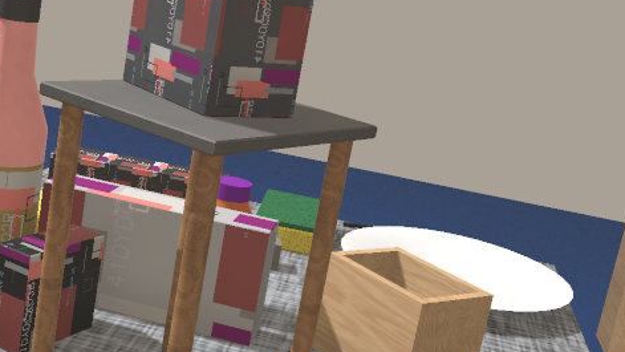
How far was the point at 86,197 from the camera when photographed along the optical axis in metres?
0.75

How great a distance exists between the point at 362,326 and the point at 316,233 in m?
0.13

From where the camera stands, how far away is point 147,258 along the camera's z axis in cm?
75.1

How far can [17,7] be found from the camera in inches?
26.30

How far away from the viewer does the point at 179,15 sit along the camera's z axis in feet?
1.86

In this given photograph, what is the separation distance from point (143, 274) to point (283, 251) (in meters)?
0.26

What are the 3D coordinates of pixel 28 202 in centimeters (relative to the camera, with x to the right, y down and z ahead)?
(-20.1, 1.9, 70.1)

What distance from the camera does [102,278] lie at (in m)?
0.76

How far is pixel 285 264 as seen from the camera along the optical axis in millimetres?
953

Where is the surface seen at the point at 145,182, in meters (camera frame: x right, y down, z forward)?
(-0.176, 0.007, 1.053)

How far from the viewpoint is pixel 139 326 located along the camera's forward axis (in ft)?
2.46

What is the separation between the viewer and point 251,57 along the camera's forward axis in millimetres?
559

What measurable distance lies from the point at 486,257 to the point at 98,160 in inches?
16.44

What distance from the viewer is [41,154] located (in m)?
0.70

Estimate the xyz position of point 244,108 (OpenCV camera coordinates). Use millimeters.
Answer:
(-38, -38, 567)
